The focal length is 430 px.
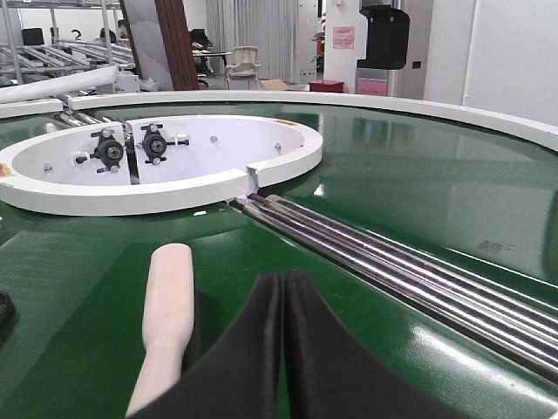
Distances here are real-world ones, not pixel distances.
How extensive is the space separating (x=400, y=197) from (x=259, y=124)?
520 millimetres

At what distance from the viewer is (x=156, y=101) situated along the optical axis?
1.630m

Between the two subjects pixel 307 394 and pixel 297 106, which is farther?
pixel 297 106

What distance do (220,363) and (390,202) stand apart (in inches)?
24.73

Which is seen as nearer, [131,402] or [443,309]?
[131,402]

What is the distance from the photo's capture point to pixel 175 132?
3.769ft

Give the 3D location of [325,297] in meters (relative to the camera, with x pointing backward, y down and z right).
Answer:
(-0.432, 0.101, 0.045)

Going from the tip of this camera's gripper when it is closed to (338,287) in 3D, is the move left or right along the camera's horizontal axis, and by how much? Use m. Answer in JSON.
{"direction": "right", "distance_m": 0.061}

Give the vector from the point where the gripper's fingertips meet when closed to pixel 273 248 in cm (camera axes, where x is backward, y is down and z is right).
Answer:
(-41.2, 3.5, -0.8)

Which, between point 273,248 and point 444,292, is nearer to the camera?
point 444,292

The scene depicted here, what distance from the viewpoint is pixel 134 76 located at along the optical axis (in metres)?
2.070

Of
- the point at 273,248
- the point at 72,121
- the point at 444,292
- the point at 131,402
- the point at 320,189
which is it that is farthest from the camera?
the point at 72,121

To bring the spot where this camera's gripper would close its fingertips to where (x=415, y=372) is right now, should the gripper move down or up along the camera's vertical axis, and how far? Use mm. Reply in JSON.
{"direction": "down", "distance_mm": 107}

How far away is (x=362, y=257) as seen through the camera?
0.509 m

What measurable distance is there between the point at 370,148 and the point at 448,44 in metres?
2.849

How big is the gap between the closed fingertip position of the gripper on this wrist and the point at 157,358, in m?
0.171

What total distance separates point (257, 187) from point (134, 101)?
107.6 cm

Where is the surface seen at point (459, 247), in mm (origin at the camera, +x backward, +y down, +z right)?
(-532, 63, 219)

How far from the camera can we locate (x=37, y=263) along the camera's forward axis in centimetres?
50.5

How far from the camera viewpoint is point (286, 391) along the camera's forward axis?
32.3cm

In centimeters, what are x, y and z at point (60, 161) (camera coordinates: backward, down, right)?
(-95.3, -7.5, -47.9)

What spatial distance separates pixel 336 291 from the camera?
44.2 cm

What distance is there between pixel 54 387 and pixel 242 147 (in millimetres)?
859

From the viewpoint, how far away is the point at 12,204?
2.140 ft

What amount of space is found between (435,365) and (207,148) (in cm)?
91.9

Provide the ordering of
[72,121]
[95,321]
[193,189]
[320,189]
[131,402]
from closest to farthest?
[131,402] → [95,321] → [193,189] → [320,189] → [72,121]

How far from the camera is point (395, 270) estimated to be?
0.481m
